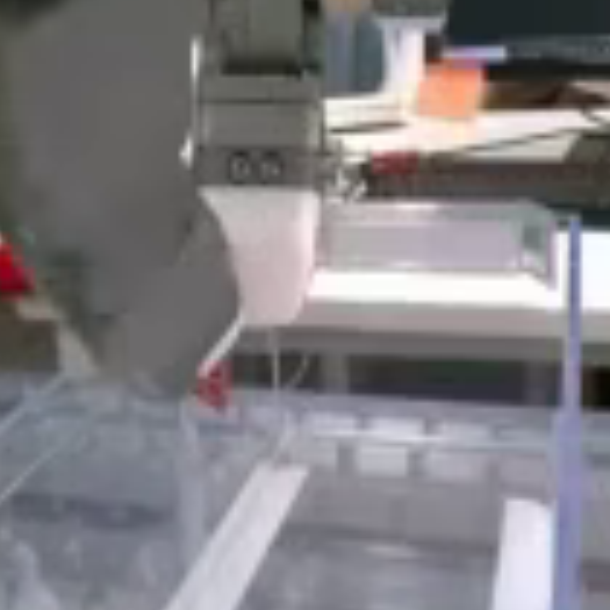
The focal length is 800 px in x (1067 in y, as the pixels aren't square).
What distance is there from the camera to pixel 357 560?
224 millimetres

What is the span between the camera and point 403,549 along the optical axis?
8.89 inches

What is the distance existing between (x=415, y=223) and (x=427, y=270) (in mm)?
12

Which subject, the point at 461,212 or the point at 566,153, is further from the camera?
the point at 566,153

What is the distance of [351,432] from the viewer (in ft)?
0.898

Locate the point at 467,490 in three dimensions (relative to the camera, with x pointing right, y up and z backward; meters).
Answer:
(0.049, -0.042, -0.244)

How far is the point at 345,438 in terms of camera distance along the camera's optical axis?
0.891ft

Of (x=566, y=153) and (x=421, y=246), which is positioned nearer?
(x=421, y=246)

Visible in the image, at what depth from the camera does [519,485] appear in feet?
0.790

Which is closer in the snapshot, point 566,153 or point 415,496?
point 415,496

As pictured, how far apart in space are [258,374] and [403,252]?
6.7 centimetres

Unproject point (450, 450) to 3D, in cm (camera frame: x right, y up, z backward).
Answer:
(4.8, -3.5, -26.2)

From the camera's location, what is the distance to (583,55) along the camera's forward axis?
865 mm

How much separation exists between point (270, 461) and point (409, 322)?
0.190ft

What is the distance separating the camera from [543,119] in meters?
1.125

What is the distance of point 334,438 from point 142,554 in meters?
0.084

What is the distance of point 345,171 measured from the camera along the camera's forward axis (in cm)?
94.6

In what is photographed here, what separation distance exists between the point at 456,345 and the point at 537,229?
4.3 centimetres

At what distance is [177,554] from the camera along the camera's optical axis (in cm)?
21.7

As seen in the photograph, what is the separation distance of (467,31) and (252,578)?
2.593ft

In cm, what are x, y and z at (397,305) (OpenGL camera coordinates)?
(3.2, 0.0, -27.2)
